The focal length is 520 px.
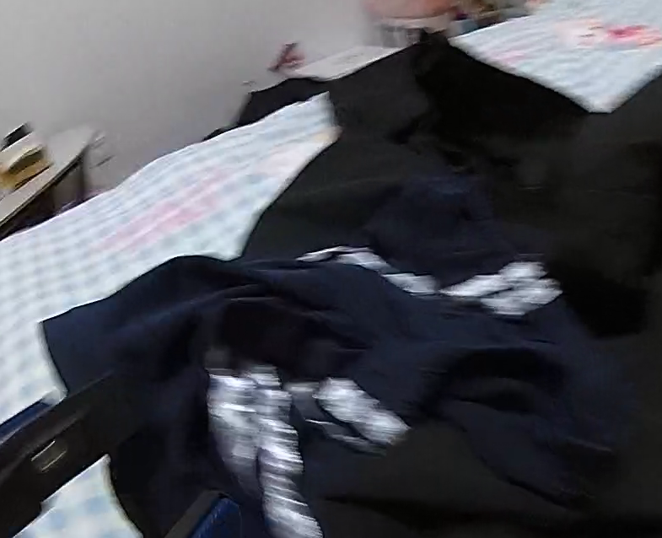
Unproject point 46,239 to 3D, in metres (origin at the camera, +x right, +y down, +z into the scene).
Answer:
(-0.352, -0.048, 0.569)

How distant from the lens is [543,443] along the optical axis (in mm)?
150

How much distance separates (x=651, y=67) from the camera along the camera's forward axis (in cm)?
72.4

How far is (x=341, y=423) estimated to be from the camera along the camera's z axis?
17.4 cm

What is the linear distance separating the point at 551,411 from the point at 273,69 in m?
1.978

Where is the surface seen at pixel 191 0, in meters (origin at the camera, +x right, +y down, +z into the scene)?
(-0.529, -0.935, 1.599)

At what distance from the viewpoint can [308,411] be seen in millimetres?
182

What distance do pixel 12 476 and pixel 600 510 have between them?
0.171 metres

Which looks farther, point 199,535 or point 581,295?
point 581,295

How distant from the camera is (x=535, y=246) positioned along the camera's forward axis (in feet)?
0.728

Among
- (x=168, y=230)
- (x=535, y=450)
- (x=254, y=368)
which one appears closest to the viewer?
(x=535, y=450)

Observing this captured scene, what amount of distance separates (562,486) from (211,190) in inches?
19.32

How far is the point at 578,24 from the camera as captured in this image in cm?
96.5

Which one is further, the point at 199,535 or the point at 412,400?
the point at 412,400

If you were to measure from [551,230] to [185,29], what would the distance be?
5.774 feet

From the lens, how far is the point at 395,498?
14.9cm

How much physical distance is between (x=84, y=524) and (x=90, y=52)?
5.249ft

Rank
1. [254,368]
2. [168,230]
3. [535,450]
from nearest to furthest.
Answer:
[535,450] → [254,368] → [168,230]

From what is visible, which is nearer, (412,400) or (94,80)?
(412,400)

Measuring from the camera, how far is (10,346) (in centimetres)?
42.4

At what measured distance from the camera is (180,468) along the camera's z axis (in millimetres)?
169

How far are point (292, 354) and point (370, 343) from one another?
31mm

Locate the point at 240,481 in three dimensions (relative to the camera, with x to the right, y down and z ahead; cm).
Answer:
(-3.4, 7.2, 16.8)
